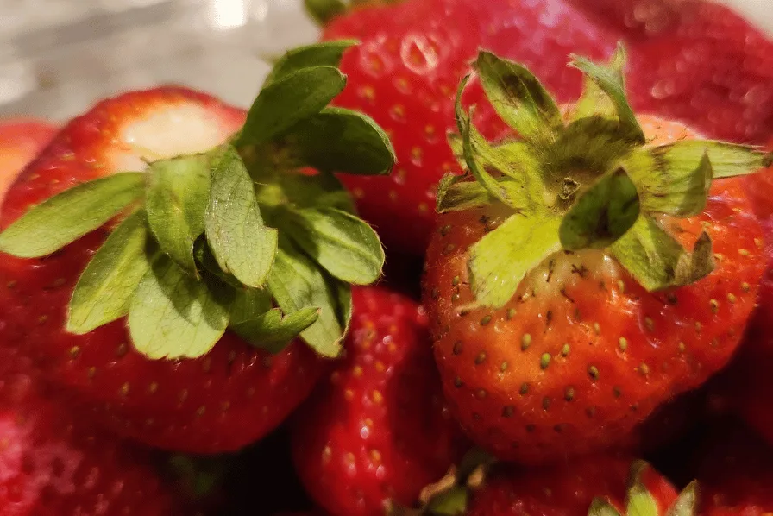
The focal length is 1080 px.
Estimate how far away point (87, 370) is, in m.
0.124
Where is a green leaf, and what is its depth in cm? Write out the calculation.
Pixel: (237, 224)
Edge pixels: (225, 152), (253, 286)
Size in pixels = √((253 − 225)² + (286 − 152)²) = 137 px
Actual size ≈ 1.5 cm
Depth = focal length × actual size / size in pixels = 1080 × 1.5 / 137 = 11.8 cm
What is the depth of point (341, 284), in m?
0.128
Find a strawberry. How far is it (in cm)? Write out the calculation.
Pixel: (586, 267)
Edge pixels: (527, 460), (620, 49)
Size in pixels = √((620 − 527)² + (460 − 49)²) = 421 px
Actual size ≈ 4.6 cm
Depth = focal length × actual size / size in pixels = 1080 × 4.6 / 421 = 11.8 cm
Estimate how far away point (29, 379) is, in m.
0.141
